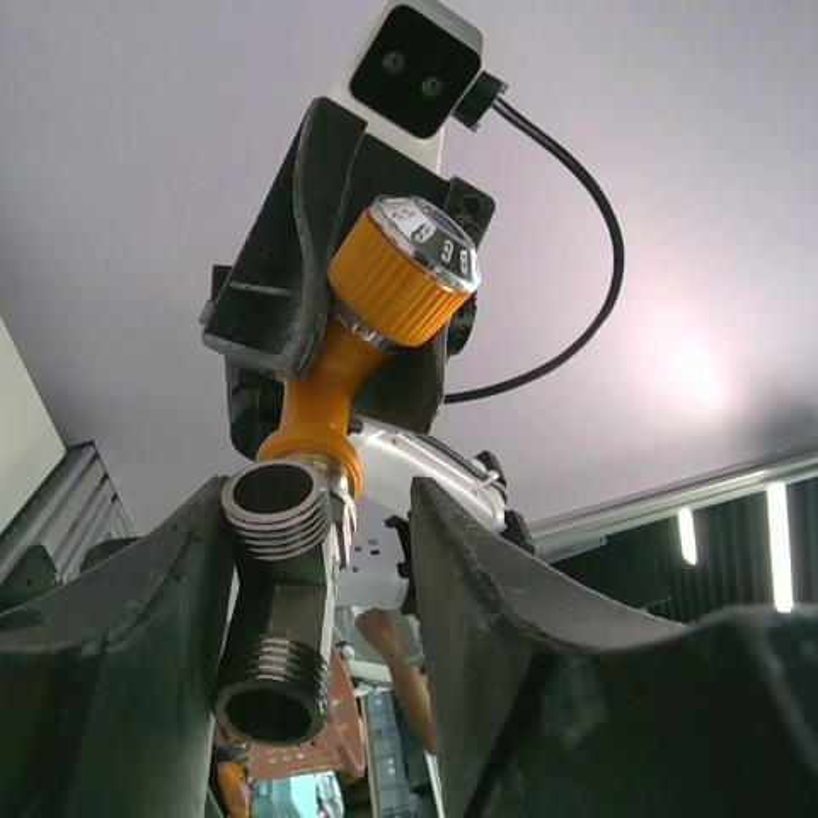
teleop check: sideways distance from claw to the small grey pipe fitting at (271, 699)?
0.9 cm to the left
